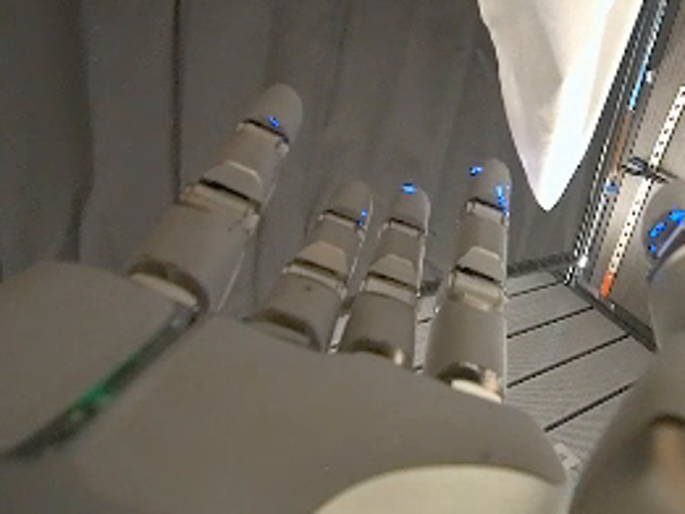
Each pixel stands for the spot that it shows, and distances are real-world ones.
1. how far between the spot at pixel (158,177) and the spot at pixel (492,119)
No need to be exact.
0.47 m.
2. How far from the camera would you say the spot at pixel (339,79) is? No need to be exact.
0.73 m.
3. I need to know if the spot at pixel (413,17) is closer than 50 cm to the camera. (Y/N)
N.
